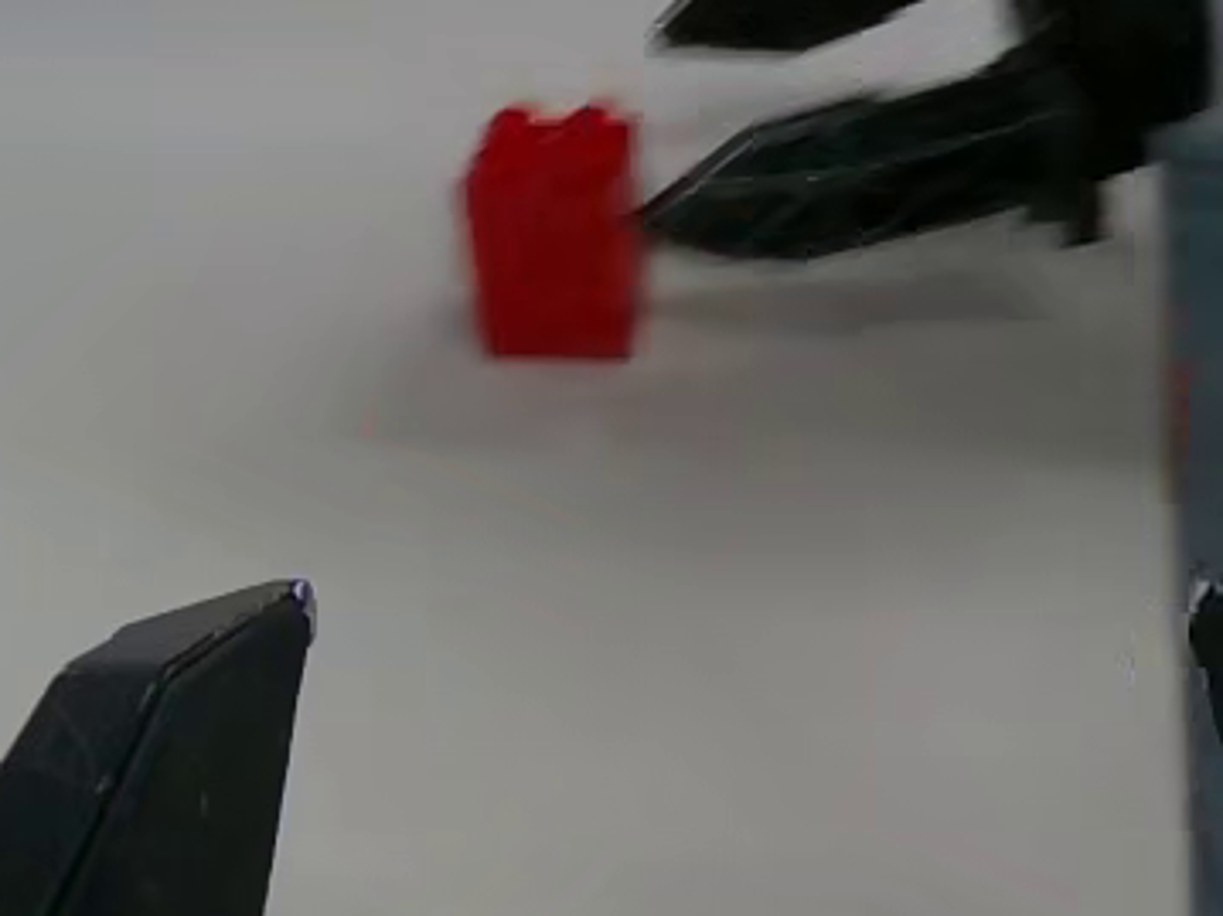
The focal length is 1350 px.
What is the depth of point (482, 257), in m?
0.256
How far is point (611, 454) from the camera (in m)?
0.248
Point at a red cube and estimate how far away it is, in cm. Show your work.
Position in the image: (550, 236)
Edge pixels: (545, 112), (555, 360)
Span in pixels = √((555 - 545)² + (360 - 112)²) = 248 px
Real span ≈ 4.7 cm
Depth = focal length × real span / span in pixels = 1350 × 4.7 / 248 = 25.6 cm
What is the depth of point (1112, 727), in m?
0.197
